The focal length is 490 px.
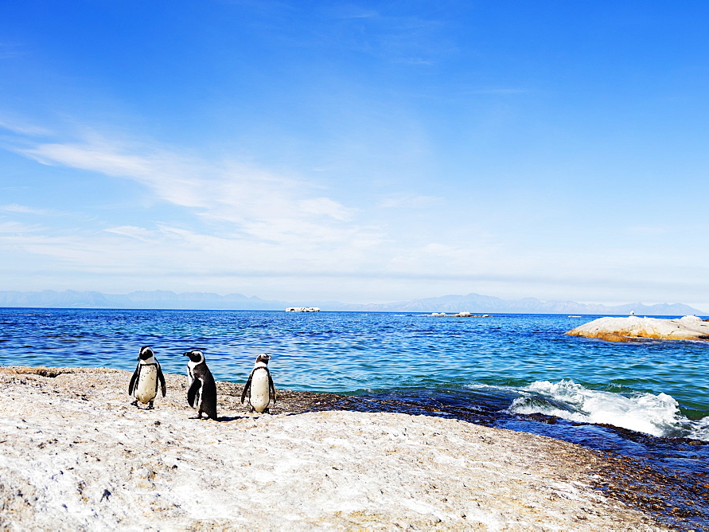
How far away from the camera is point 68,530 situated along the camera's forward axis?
4.06m

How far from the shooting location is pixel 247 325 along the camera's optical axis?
60.7 m

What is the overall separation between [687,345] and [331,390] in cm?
2498

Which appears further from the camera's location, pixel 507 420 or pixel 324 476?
pixel 507 420

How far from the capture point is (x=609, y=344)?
30.7 metres

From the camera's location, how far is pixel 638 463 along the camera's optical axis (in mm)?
7500

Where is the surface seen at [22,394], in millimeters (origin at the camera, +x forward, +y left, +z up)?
(9134, 6090, -2372)

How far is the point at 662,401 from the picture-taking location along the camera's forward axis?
12818 millimetres

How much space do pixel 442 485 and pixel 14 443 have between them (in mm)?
4902

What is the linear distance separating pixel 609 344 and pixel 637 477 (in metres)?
27.0

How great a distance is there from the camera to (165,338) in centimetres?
3369

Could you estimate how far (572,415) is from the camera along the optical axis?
1150 cm

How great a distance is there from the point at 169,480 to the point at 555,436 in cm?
735

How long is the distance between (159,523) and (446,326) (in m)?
64.9

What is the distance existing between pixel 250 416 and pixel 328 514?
4528 millimetres

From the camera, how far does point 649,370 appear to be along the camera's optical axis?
19.0m

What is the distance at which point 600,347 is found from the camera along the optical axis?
2859cm

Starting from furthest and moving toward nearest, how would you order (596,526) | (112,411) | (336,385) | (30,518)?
1. (336,385)
2. (112,411)
3. (596,526)
4. (30,518)

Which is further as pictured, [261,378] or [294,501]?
[261,378]

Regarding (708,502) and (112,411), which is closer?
(708,502)

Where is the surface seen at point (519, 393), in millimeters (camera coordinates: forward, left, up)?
(14081, -4819, -3749)

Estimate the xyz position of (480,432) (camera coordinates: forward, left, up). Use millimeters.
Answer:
(8774, -2288, -3024)

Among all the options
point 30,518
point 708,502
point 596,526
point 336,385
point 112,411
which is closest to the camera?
point 30,518
